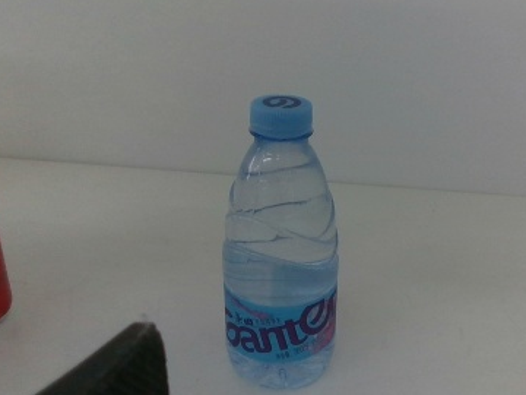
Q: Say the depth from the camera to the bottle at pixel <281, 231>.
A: The camera is 0.335 m from the bottle at pixel <281, 231>.
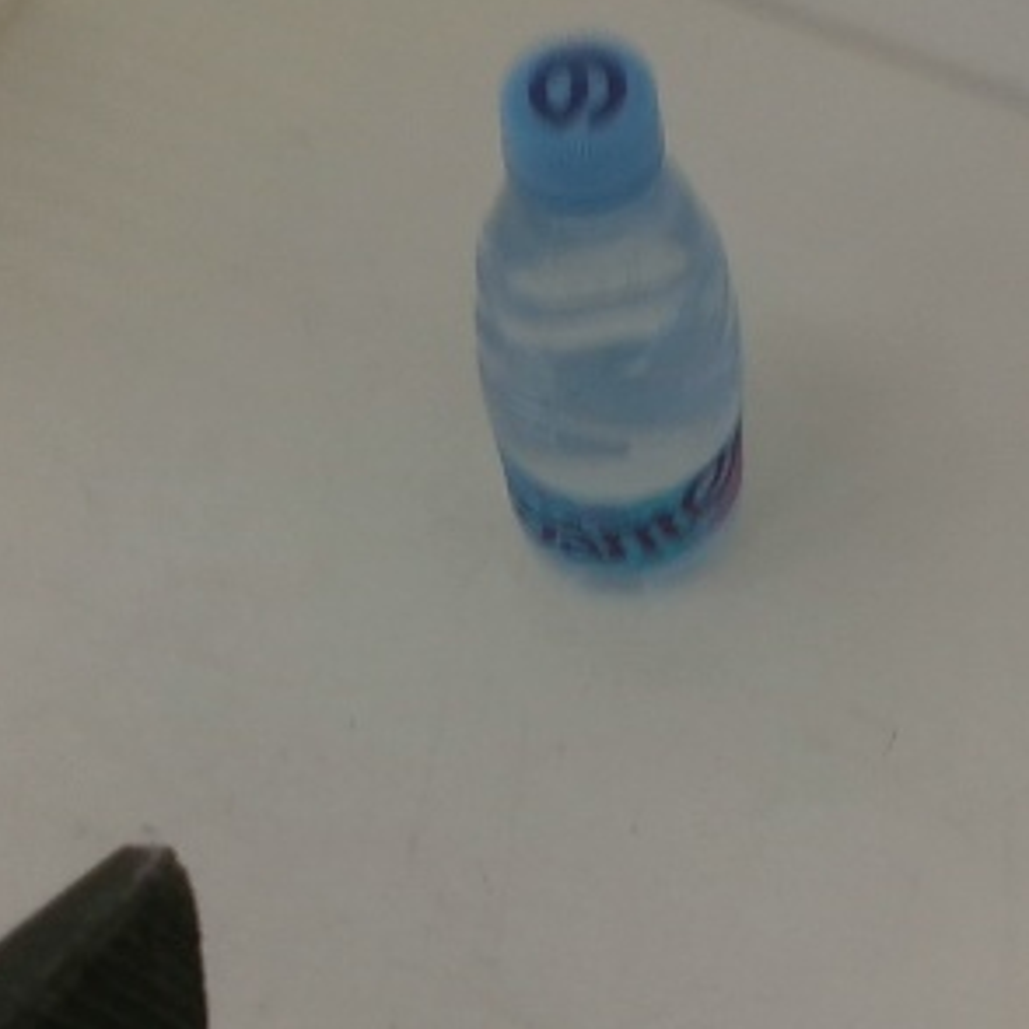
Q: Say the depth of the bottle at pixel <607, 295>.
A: The camera is 0.320 m from the bottle at pixel <607, 295>.
